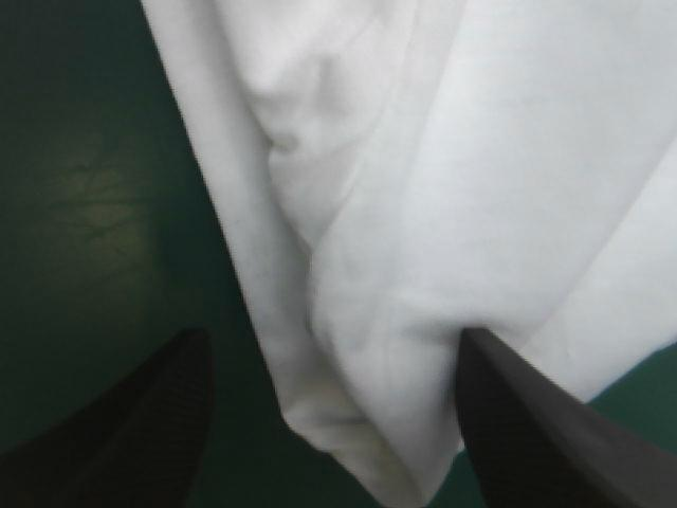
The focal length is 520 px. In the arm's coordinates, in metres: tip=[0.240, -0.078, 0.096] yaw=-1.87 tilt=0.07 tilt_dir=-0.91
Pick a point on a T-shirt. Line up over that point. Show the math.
T-shirt: at (423, 211)
Where the gripper would land: (341, 365)
Offset right in the picture ≈ 0.020 m
Offset up in the picture ≈ 0.034 m
Picture right, in the arm's axes = (cos(yaw), sin(yaw)) = (cos(-1.87), sin(-1.87)) = (-0.295, -0.956)
Picture up, in the arm's axes = (-sin(yaw), cos(yaw)) = (0.956, -0.295)
Move = offset right × picture right + offset up × picture up = 0.020 × (-0.295, -0.956) + 0.034 × (0.956, -0.295) = (0.027, -0.029) m
Goal = tip + move = (0.240, -0.078) + (0.027, -0.029) = (0.267, -0.107) m
Distance to move = √(0.027² + (-0.029)²) = 0.040 m
Lined up before moving (within 0.02 m)? 0.040 ≥ 0.02, so no
